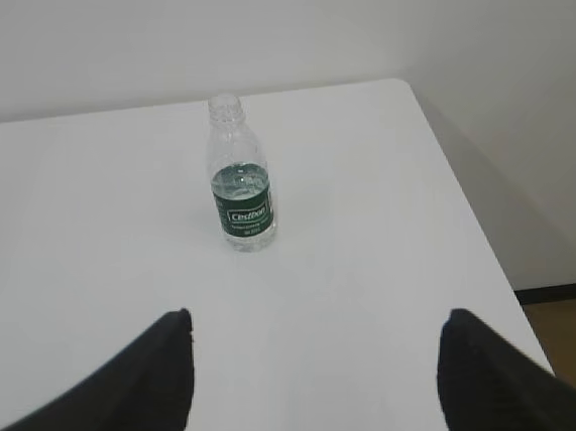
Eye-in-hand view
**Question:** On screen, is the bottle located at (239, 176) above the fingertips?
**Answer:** yes

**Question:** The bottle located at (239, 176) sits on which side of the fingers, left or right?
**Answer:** left

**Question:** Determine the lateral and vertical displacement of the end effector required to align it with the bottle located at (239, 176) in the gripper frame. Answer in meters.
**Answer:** 0.06 meters left, 0.08 meters down

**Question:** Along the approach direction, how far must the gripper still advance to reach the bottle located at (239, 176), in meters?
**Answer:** 0.34 meters

